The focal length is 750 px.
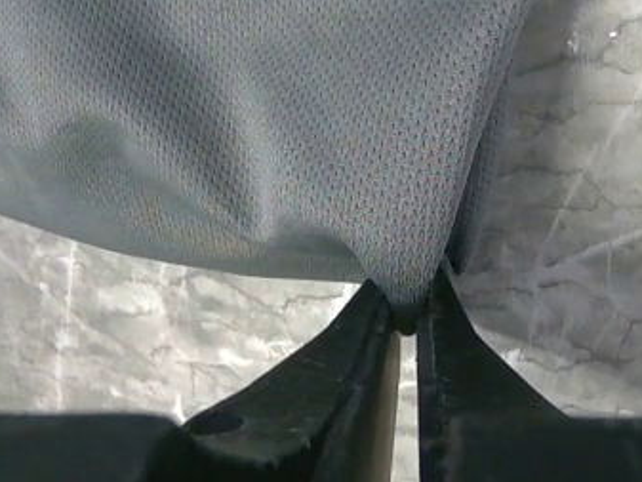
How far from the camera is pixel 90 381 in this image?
0.790 feet

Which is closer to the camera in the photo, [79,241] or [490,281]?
[490,281]

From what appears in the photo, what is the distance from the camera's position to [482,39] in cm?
11.1

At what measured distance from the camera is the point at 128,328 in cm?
21.6

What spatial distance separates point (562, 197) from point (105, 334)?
14.5 centimetres

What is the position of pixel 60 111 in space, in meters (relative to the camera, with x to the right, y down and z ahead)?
(-0.051, -0.026, 0.155)

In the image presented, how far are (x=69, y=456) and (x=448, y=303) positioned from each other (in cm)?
8.9

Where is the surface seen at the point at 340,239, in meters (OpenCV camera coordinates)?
(0.004, 0.000, 0.137)

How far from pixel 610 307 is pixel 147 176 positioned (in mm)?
93

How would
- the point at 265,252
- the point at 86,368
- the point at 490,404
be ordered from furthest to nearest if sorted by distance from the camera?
the point at 86,368 → the point at 265,252 → the point at 490,404

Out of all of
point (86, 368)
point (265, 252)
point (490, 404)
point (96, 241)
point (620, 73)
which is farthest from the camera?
point (86, 368)

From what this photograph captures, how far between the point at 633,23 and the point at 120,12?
3.64 inches

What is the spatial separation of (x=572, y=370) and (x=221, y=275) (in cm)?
8.5

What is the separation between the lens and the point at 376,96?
12.3cm

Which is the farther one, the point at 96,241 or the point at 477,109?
the point at 96,241

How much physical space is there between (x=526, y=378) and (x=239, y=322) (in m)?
0.110

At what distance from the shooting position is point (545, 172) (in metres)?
0.124

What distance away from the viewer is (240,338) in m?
0.191

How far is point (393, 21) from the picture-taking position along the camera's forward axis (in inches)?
4.60

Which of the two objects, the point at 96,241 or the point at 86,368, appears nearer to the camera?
the point at 96,241

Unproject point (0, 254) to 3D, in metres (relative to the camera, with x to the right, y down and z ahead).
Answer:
(-0.092, 0.003, 0.234)

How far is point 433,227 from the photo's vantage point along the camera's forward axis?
0.126m

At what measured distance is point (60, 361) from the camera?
9.65 inches
